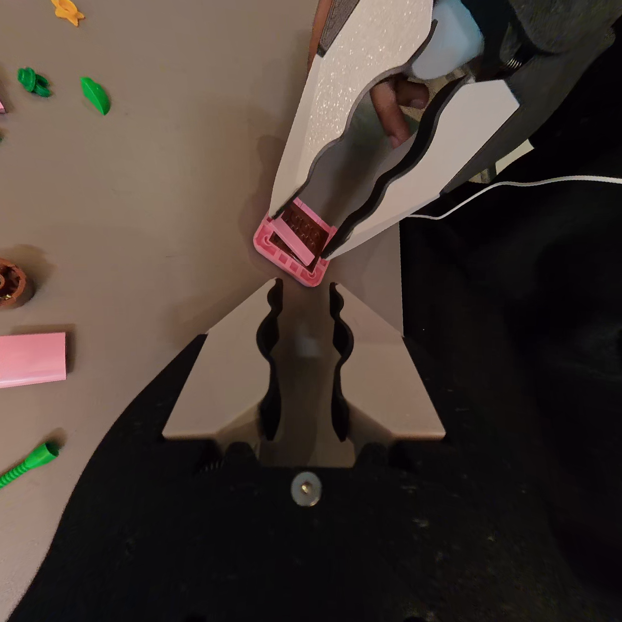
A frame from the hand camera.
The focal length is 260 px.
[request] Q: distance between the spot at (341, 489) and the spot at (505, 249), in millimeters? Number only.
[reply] 218
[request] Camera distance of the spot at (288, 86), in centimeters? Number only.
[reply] 17.9
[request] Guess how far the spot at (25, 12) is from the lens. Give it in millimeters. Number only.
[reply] 104
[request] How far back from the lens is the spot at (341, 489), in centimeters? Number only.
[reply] 5.0
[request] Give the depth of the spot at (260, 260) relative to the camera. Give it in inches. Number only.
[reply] 5.9
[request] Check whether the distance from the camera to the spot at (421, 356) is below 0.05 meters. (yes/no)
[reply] no
